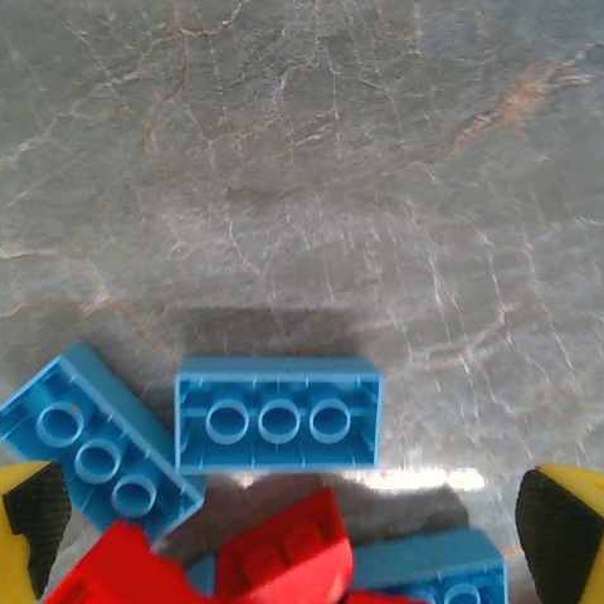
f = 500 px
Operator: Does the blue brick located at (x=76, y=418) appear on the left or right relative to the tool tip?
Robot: left
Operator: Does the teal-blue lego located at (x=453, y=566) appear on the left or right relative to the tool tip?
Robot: right
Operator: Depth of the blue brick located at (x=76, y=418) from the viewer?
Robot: approximately 14.7 centimetres
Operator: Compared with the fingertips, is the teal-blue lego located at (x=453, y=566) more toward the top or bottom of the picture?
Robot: bottom
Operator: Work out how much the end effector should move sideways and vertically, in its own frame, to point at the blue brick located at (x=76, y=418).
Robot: 6.5 centimetres left, 2.3 centimetres down
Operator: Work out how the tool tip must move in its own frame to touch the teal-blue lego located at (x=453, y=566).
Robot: 5.5 centimetres right, 8.2 centimetres down, 4.4 centimetres forward
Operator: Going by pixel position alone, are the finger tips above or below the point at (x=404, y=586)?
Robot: above
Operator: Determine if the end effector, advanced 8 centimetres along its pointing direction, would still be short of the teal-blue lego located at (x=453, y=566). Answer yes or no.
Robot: no
